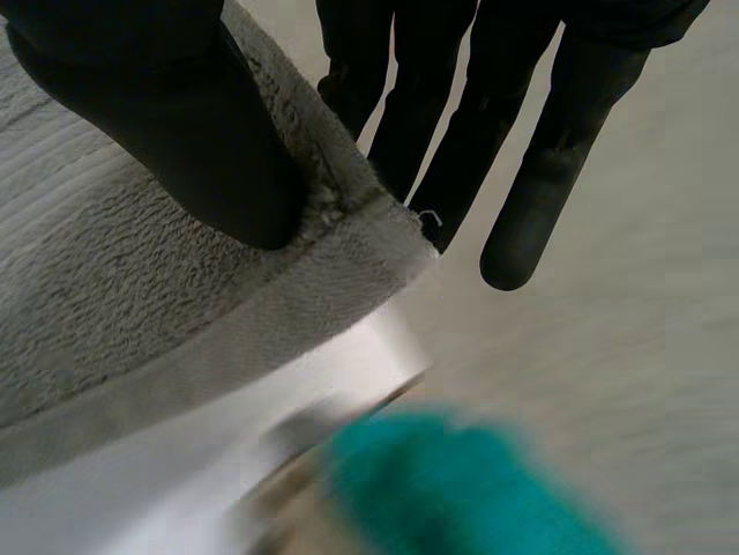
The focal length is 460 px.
- Depth order question: does the spot at pixel x=734, y=157 come after the spot at pixel x=262, y=463 going away from the camera? Format: JSON
- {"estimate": true}
- Depth of the spot at pixel x=687, y=265 from the viewer? Give it in m. Format: JSON
- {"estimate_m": 0.475}
- Quick one: depth of the spot at pixel x=652, y=320? Give it in m. Format: JSON
- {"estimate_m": 0.506}
